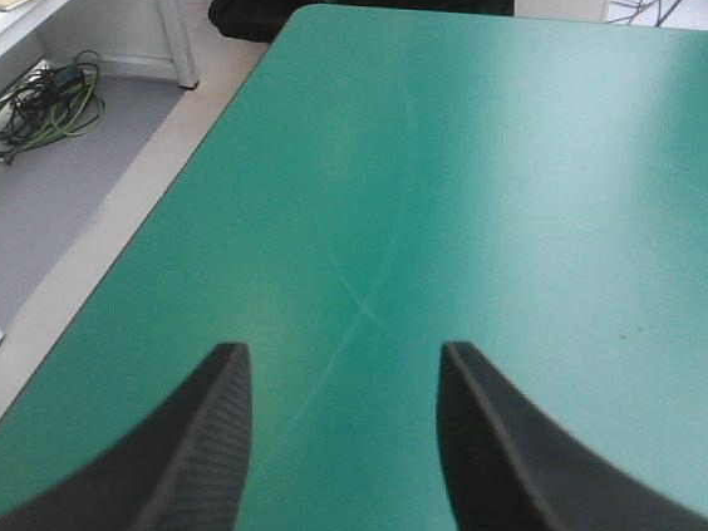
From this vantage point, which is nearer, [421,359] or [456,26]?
[421,359]

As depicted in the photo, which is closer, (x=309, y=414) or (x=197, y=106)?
(x=309, y=414)

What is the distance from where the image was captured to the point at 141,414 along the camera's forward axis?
356 millimetres

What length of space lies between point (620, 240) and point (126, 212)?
4.691 ft

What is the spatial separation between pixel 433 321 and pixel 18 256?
4.711ft

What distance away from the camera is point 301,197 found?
48.6cm

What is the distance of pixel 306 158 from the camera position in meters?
0.52

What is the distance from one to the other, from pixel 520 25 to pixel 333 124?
276 millimetres

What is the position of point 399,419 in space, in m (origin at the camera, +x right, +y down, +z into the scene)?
(0.025, 0.086, 0.354)

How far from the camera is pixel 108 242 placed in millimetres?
1555

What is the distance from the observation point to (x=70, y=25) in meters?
1.98

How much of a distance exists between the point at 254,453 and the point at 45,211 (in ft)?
5.02

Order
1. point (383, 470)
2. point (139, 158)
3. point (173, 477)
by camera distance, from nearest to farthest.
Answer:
point (173, 477), point (383, 470), point (139, 158)

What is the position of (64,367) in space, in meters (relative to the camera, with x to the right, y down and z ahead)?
(-0.175, 0.061, 0.380)

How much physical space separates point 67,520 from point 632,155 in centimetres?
52.9

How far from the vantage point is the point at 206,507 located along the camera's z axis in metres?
0.09

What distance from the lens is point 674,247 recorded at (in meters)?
0.44

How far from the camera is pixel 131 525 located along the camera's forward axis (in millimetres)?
64

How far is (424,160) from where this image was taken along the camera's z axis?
51.5cm

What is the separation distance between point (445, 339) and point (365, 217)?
0.12m

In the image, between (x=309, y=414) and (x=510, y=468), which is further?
(x=309, y=414)

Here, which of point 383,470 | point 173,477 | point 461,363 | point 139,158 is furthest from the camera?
point 139,158

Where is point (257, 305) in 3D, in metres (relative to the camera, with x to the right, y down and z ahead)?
(-0.063, 0.026, 0.411)
